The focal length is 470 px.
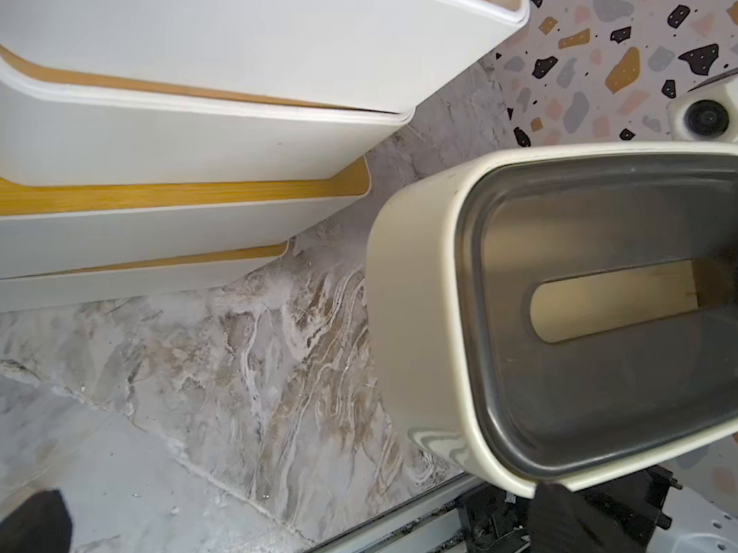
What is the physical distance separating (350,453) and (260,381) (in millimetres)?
111

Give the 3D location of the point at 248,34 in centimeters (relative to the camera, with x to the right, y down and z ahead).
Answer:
(-3.7, -6.8, 13.3)

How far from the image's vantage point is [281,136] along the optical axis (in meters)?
0.183

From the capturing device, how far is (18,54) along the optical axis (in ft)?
0.357

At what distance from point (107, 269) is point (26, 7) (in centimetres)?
18.3

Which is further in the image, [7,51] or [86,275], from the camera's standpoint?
[86,275]

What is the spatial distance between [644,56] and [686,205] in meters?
0.662

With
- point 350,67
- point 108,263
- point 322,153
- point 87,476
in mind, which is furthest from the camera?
point 87,476

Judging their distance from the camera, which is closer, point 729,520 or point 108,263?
point 108,263

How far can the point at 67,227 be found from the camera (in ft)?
0.572

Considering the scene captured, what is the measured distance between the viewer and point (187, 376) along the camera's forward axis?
1.193 feet

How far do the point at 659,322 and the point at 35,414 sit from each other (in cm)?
35.4

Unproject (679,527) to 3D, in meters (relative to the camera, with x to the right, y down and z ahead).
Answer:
(0.260, 0.199, 0.458)

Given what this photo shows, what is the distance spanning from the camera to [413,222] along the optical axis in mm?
178

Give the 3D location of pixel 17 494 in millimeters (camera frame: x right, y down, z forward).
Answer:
(-223, 128, 275)

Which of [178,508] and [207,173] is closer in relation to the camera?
[207,173]

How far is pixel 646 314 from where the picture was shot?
0.703 feet

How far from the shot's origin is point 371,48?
0.523 ft

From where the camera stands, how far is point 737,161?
0.763 ft

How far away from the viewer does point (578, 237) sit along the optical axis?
0.636 feet

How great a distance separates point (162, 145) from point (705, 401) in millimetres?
237

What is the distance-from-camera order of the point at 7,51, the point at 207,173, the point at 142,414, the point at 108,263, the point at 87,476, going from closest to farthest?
the point at 7,51
the point at 207,173
the point at 108,263
the point at 87,476
the point at 142,414

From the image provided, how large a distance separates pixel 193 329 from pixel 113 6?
29.9 centimetres
